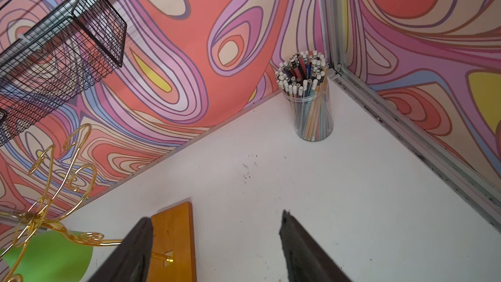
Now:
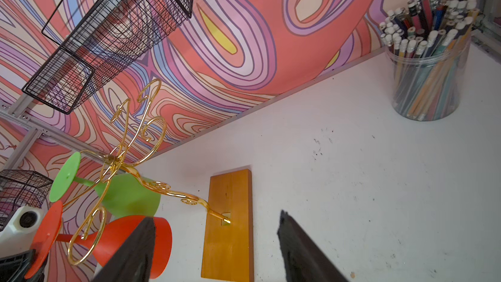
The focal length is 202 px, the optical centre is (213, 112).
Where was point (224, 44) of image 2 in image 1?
[159, 83]
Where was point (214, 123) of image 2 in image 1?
[154, 159]
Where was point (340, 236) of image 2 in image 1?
[268, 248]
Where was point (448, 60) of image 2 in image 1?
[319, 98]
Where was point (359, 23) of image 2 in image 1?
[267, 67]
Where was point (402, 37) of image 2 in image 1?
[288, 83]
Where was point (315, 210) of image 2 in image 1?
[248, 229]
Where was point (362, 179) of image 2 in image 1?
[280, 194]
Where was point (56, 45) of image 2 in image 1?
out of view
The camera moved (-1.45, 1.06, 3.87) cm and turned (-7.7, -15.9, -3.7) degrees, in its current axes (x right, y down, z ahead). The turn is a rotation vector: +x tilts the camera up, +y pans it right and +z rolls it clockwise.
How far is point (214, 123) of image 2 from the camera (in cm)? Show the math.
Match in image 1: (154, 159)
Lens distortion: small
With the camera's turn undone = (154, 159) rotated by (7.7, 15.9, 3.7) degrees = (210, 128)
Parallax in y = 128 − 123 = 5 px, too small to triangulate
Depth ≈ 73.5 cm
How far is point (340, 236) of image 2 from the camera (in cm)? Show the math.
Match in image 1: (268, 248)
Lens distortion: small, but non-square pixels can throw off triangulation
Depth ≈ 34.4 cm
